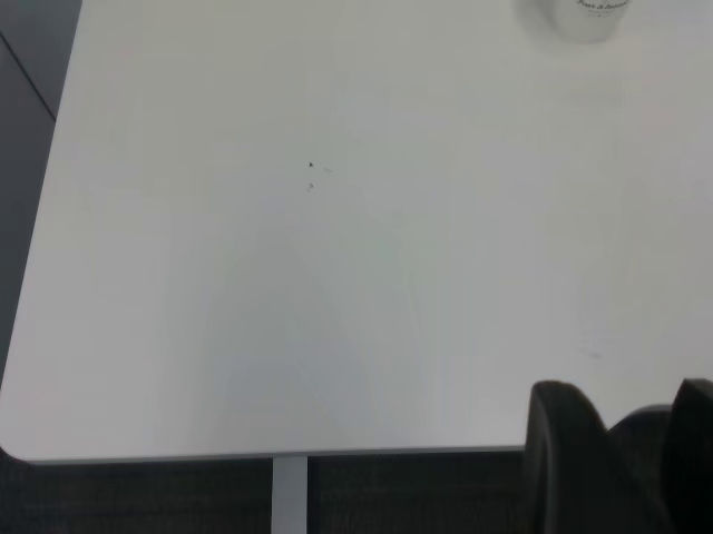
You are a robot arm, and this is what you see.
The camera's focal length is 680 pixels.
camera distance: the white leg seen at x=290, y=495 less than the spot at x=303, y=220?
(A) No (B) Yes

(A) No

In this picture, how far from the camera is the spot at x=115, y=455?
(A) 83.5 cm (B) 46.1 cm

(B) 46.1 cm

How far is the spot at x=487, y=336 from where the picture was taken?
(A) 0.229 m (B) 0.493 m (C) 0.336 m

(B) 0.493 m

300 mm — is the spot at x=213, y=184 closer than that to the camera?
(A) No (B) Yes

(A) No

